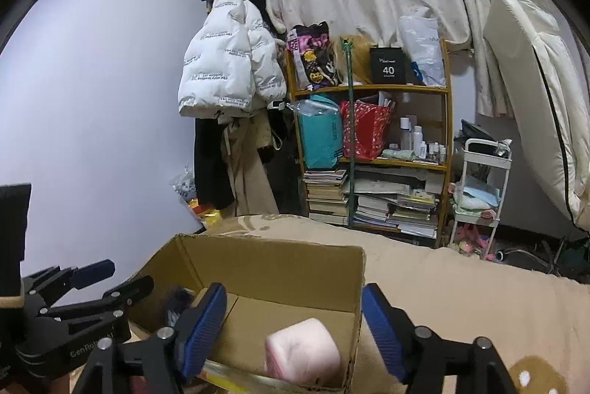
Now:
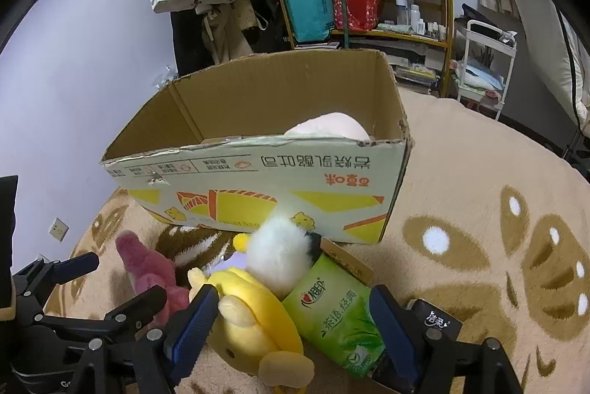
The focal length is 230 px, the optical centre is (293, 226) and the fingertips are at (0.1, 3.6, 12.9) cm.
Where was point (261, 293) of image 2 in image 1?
out of view
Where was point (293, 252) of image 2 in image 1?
out of view
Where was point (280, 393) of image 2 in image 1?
out of view
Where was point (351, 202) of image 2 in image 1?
out of view
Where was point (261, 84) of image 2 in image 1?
[257, 261]
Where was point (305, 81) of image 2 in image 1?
[295, 267]
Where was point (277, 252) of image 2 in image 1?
out of view
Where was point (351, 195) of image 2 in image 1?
out of view
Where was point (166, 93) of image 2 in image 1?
[172, 245]
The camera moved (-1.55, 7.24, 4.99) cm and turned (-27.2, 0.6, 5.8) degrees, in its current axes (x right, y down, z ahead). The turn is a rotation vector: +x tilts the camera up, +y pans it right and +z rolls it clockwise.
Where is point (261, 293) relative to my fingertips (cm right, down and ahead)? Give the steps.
Match in image 1: out of view, so can't triangulate
Depth ≈ 11.3 cm
Right of the camera = (x − centre x) × depth ÷ focal length = (261 − 293) × 11.3 ÷ 230 = -1.6 cm
Down from the camera = (y − centre y) × depth ÷ focal length = (293 − 226) × 11.3 ÷ 230 = 3.3 cm
From the fingertips = (right, down, depth) − fingertips = (-1.6, 3.3, 11.3) − (0.1, 3.6, 12.9) = (-1.7, -0.3, -1.6) cm
Between the fingers? yes
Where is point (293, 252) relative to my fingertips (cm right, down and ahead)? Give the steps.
Match in image 1: out of view, so can't triangulate
Depth ≈ 15.2 cm
Right of the camera = (x − centre x) × depth ÷ focal length = (293 − 293) × 15.2 ÷ 230 = 0.0 cm
Down from the camera = (y − centre y) × depth ÷ focal length = (252 − 226) × 15.2 ÷ 230 = 1.7 cm
From the fingertips = (right, down, depth) − fingertips = (0.0, 1.7, 15.2) − (0.1, 3.6, 12.9) = (-0.1, -1.9, 2.3) cm
Between the fingers? no
